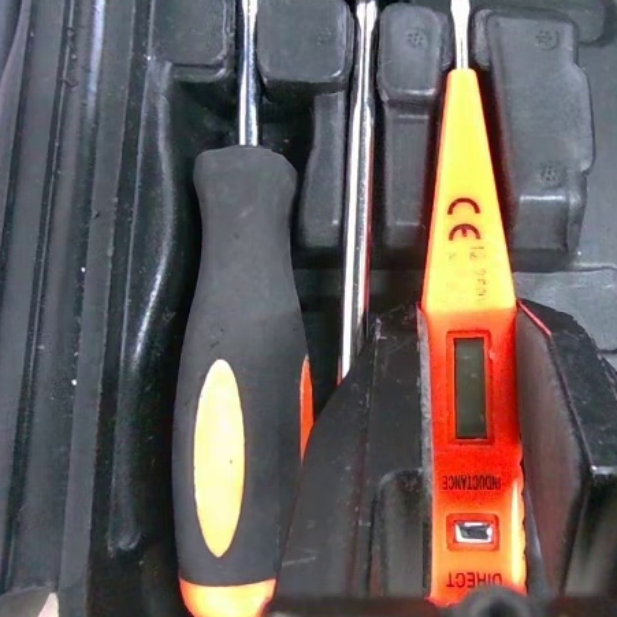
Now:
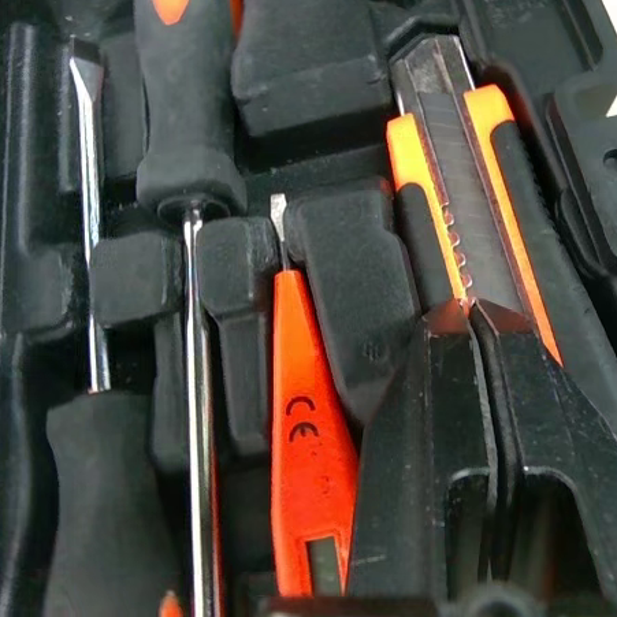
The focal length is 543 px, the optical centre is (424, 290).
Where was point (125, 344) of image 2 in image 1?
[278, 107]
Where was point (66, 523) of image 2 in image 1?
[215, 266]
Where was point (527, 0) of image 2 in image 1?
out of view
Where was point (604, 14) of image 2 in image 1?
out of view
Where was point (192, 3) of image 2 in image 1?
out of view
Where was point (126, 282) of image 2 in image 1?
[298, 40]
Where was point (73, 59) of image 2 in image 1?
out of view
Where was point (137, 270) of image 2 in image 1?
[312, 30]
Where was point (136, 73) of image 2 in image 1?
out of view
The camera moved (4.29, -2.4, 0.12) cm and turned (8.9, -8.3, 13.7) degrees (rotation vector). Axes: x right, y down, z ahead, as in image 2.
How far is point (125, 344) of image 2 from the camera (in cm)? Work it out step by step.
Match in image 1: (278, 107)
Lens distortion: small
Without the rotation = (278, 107) rotated by (-8.9, 8.3, -13.7) degrees = (336, 228)
Shift in x = 336 - 125 = 211 px
Pixels from centre = 336 - 424 = -88 px
Depth = (focal length * move right - pixels from centre * move ahead) / shift = (543 * 4.29 - (-88) * 0.12) / 211 = (2329.47 - (-10.56)) / 211 = 2340.03 / 211 = 11.1 cm
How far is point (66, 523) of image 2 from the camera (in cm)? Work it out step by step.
Match in image 1: (215, 266)
Lens distortion: too large to triangulate
Estimated depth ~ 9.4 cm
